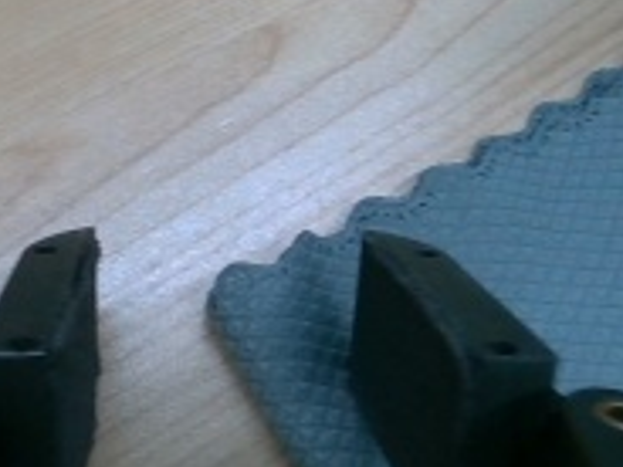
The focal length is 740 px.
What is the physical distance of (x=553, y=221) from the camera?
11.6 cm

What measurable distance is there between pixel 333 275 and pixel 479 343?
0.032m

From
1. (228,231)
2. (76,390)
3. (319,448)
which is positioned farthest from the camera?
(228,231)

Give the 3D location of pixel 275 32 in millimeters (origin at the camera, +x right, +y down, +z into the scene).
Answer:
(-7, -38, 140)

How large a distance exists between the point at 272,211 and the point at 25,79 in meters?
0.050

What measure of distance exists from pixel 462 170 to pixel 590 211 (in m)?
0.024

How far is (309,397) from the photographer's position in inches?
3.90

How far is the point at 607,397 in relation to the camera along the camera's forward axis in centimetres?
7.4

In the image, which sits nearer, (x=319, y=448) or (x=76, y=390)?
(x=76, y=390)

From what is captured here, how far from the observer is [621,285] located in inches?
4.40

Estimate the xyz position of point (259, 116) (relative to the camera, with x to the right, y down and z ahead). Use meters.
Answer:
(-0.010, -0.021, 0.131)

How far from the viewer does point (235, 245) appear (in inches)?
4.70

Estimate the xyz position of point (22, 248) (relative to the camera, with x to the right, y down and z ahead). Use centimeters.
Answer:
(-4.6, 0.2, 11.1)

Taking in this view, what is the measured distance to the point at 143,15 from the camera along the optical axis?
136 mm

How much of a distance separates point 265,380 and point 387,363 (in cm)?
2.3

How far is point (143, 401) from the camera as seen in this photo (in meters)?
0.105

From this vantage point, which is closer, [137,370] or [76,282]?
[76,282]

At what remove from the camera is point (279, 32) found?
14.0 cm

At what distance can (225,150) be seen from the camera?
4.99 inches

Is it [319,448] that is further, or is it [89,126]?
[89,126]

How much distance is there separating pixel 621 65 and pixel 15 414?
12.9 cm

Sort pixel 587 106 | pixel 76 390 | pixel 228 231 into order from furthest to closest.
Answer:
1. pixel 587 106
2. pixel 228 231
3. pixel 76 390

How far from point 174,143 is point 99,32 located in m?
0.028
